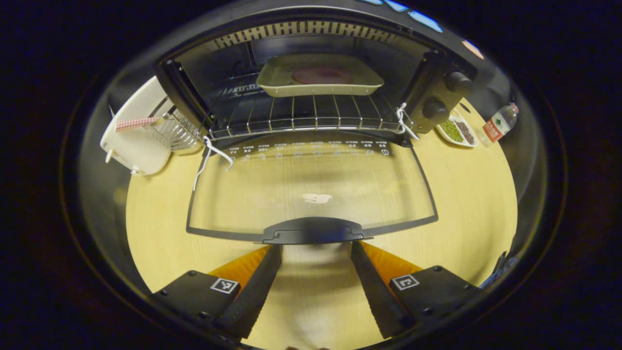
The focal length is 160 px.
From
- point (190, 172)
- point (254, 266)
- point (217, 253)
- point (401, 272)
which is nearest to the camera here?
point (401, 272)

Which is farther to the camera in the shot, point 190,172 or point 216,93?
point 190,172

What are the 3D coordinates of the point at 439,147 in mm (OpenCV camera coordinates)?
(243, -68, 215)

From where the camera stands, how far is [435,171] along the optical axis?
19.4cm

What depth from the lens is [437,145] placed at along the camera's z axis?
0.711 feet

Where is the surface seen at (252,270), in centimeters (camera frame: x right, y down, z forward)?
(-4.4, 7.8, 9.1)

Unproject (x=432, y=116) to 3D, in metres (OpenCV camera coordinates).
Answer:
(0.159, -0.092, 0.141)

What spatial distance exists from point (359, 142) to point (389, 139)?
0.155 feet

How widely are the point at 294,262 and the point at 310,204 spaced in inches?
3.20

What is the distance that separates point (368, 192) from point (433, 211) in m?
0.11

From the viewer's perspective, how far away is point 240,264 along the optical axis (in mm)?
96

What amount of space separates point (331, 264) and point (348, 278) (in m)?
0.03

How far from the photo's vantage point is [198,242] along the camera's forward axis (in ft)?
0.52

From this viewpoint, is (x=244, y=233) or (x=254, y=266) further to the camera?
(x=244, y=233)

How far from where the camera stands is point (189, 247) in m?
0.15

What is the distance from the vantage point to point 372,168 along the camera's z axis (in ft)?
0.65

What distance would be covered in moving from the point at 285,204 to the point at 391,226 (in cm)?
13.5

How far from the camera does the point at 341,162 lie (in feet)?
0.66

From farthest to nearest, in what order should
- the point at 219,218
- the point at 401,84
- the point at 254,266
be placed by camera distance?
the point at 219,218 > the point at 401,84 > the point at 254,266

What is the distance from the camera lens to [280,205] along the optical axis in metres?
0.18

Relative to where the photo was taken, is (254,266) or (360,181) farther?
(360,181)

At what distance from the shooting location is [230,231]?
0.551 feet
